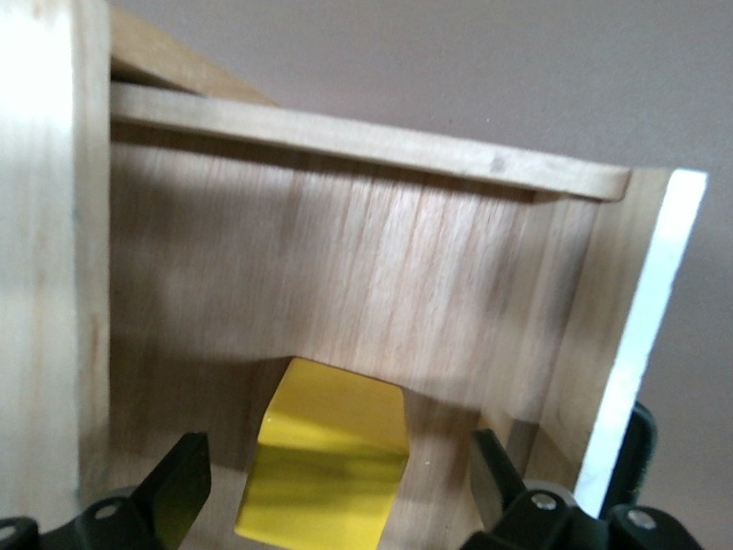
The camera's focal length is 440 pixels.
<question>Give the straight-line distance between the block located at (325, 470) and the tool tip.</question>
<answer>23 mm.</answer>
